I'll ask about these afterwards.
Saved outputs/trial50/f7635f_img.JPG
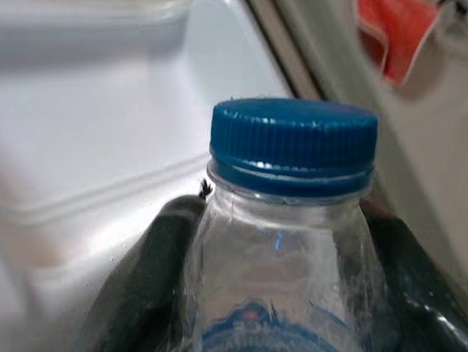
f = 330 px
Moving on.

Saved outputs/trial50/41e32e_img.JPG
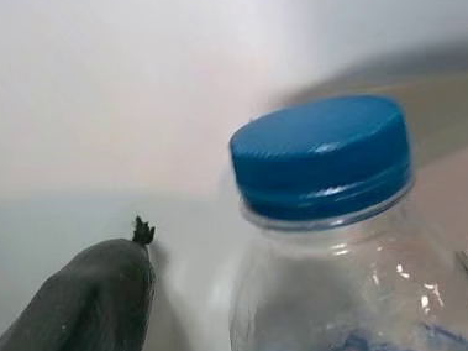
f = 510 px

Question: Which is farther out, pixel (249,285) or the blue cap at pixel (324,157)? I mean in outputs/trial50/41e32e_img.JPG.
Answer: pixel (249,285)

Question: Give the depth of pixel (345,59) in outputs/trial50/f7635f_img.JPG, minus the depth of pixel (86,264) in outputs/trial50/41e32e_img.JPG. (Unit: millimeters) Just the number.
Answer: 806

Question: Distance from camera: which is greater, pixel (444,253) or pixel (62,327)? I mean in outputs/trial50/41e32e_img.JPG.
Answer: pixel (444,253)

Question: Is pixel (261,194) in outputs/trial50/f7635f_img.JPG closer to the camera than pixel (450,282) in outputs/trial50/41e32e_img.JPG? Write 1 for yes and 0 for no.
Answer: 1

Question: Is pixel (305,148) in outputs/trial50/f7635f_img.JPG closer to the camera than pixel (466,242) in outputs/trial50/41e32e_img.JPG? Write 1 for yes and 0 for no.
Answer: 1

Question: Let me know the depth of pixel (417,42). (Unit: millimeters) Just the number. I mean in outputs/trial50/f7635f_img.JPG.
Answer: 788

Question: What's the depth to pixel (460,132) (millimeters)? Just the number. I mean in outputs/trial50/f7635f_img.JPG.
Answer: 834

